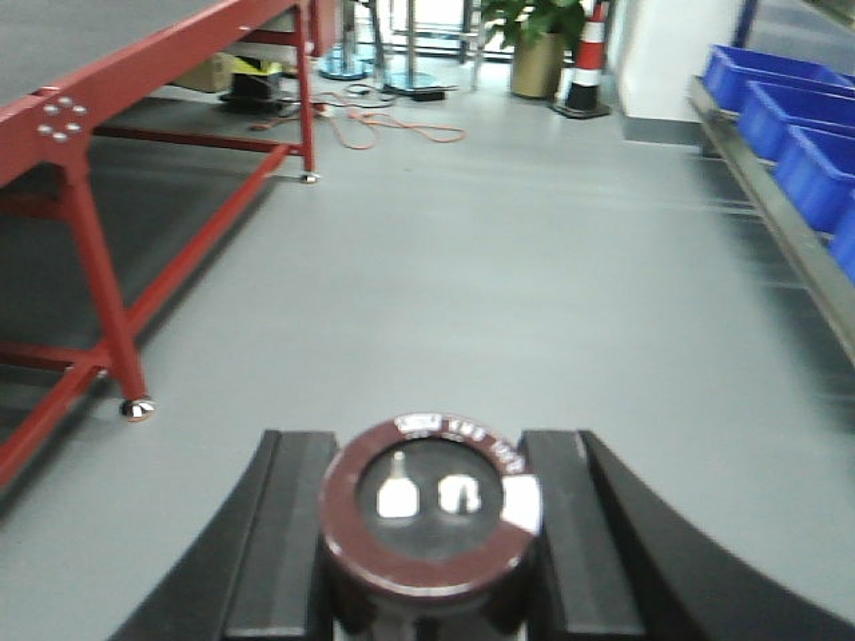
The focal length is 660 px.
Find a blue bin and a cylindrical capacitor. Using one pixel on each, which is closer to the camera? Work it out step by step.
Blue bin: pixel (731, 67), depth ≈ 245.3 cm
Cylindrical capacitor: pixel (432, 500), depth ≈ 10.1 cm
Compare the depths: 10.1 < 245.3
Answer: cylindrical capacitor
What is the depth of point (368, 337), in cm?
181.6
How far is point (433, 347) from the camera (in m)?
1.792
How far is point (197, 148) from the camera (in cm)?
282.6
